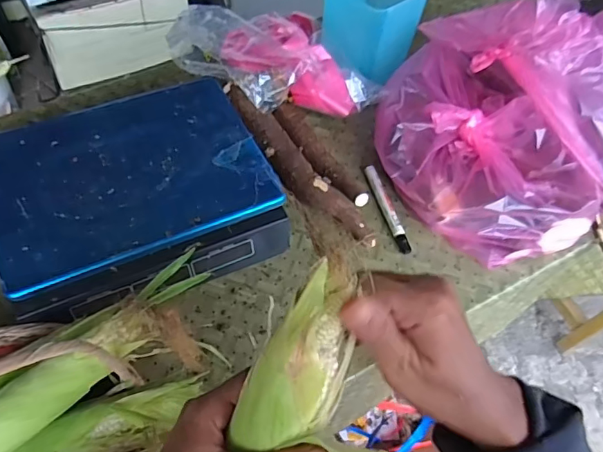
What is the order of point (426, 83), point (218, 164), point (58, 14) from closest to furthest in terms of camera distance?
point (218, 164)
point (426, 83)
point (58, 14)

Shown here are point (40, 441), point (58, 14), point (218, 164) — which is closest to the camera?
point (40, 441)

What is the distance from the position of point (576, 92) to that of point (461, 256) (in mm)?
233

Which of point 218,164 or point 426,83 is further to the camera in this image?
point 426,83

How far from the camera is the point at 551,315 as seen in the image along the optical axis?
1516mm

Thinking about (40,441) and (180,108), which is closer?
(40,441)

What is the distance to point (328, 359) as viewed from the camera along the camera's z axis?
0.257 metres

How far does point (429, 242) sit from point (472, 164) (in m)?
0.115

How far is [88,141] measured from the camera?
0.601m

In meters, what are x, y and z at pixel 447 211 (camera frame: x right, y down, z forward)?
(0.187, -0.016, 0.658)

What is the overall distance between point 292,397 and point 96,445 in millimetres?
267

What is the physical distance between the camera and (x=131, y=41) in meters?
1.798

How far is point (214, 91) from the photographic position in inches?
26.26

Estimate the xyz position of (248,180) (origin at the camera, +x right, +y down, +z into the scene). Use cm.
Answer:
(-6.4, -5.3, 59.4)

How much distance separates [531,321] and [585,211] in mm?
996

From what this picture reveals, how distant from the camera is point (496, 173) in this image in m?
0.643

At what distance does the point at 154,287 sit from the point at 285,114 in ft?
1.226

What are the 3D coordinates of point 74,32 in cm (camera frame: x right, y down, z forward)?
(-76.7, -64.8, 169.0)

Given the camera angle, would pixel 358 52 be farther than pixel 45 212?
Yes

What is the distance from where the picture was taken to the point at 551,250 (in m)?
0.693

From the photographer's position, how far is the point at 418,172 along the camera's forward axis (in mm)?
671

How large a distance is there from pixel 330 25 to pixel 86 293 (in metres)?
0.525

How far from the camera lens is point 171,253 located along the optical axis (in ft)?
1.845
